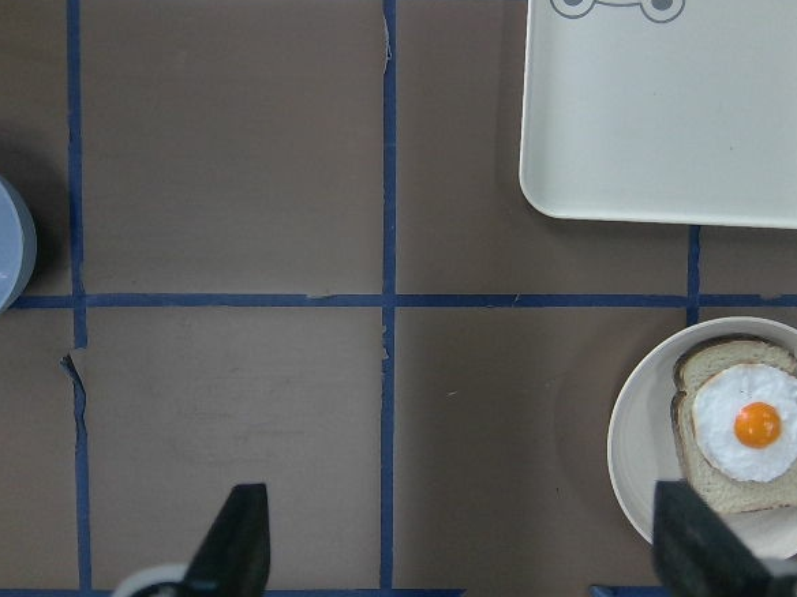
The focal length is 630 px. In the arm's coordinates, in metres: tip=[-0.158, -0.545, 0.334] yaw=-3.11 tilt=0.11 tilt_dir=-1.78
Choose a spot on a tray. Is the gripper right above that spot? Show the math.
Tray: at (683, 68)
Spot straight below the gripper: (415, 342)
Error right in the picture ~ 0.211 m
Error up in the picture ~ 0.207 m
Picture right, in the arm's axes = (cos(yaw), sin(yaw)) = (cos(-3.11), sin(-3.11)) = (-1.000, -0.032)
Picture up, in the arm's axes = (-sin(yaw), cos(yaw)) = (0.032, -1.000)
Move = error right * picture right + error up * picture up = 0.211 * (-1.000, -0.032) + 0.207 * (0.032, -1.000) = (-0.204, -0.214) m
Goal = tip + move = (-0.158, -0.545) + (-0.204, -0.214) = (-0.362, -0.759) m
Distance to move = sqrt((-0.204)**2 + (-0.214)**2) = 0.296 m
Lined up (within 0.02 m)? 0.296 >= 0.02, so no
